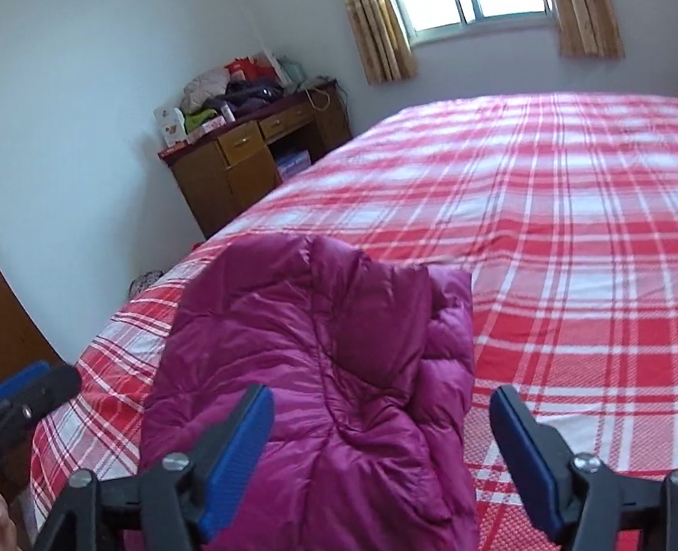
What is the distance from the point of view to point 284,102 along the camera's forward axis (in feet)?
6.503

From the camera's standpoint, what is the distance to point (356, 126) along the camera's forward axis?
2.422 meters

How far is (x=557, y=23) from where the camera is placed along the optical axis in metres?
1.318

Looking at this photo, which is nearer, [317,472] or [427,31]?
[317,472]

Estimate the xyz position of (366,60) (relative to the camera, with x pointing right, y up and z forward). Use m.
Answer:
(0.140, 1.354, 1.977)

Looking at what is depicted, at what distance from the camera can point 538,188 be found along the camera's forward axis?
1.499 ft

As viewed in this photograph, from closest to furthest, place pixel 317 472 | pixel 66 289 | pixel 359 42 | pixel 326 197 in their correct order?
pixel 317 472 < pixel 326 197 < pixel 66 289 < pixel 359 42

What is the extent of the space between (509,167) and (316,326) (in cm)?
49.4

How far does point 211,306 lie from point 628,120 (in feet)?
3.223

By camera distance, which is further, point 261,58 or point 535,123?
point 261,58

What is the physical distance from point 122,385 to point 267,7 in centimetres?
279.2

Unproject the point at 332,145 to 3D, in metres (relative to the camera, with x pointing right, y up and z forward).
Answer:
(-0.057, 0.884, 2.346)

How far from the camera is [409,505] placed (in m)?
0.115

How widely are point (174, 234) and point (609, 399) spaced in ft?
7.540

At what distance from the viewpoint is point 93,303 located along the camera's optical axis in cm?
175.6

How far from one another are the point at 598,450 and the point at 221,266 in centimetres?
30.8

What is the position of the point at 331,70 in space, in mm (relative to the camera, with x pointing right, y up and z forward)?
(-82, 1437, 2242)

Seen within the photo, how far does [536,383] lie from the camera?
0.220m

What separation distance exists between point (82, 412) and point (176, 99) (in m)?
2.164

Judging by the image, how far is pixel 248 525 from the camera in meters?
0.124

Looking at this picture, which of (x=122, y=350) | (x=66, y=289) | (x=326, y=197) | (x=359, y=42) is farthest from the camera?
(x=359, y=42)

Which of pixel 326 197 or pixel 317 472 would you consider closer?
pixel 317 472

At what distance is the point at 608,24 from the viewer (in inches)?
42.44
